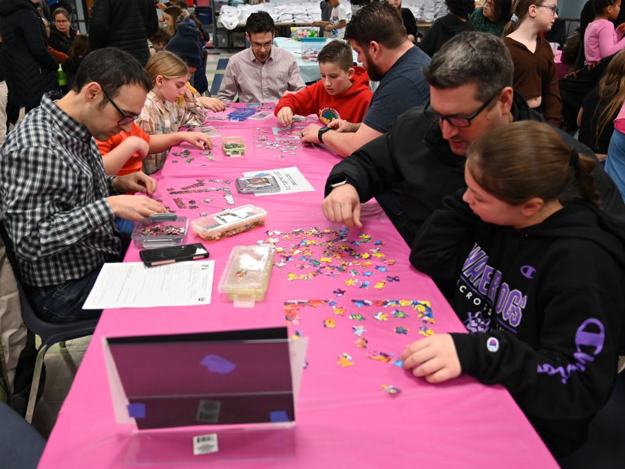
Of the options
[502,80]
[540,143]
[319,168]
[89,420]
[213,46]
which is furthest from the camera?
[213,46]

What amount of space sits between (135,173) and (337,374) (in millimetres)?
1498

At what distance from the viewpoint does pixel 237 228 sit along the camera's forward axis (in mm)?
1819

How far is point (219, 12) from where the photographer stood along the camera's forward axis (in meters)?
11.5

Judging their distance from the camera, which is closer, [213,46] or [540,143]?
[540,143]

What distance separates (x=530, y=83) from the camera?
3671mm

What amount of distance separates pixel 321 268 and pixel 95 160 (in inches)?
41.2

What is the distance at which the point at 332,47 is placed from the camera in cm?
317

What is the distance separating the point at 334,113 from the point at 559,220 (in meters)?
2.21

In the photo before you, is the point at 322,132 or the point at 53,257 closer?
the point at 53,257

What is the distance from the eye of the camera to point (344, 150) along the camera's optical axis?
2.67 meters

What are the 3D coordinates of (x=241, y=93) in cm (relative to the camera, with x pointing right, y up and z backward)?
(-60, 121, -439)

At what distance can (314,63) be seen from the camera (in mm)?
5690

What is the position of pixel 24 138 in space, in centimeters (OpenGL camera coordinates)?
(-94, 31, -165)

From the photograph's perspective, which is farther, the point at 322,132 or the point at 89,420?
the point at 322,132

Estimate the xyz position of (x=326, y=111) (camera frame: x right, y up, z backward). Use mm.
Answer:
(90, 791, -3331)

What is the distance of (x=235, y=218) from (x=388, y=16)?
1.39 metres

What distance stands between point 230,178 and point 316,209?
0.55 m

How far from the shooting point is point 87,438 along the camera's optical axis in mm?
978

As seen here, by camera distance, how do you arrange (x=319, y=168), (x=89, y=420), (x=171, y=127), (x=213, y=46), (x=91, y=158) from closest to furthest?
(x=89, y=420)
(x=91, y=158)
(x=319, y=168)
(x=171, y=127)
(x=213, y=46)

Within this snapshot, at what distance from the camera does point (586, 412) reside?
1.09 meters

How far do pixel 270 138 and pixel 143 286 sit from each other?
1800 millimetres

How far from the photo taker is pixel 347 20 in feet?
27.1
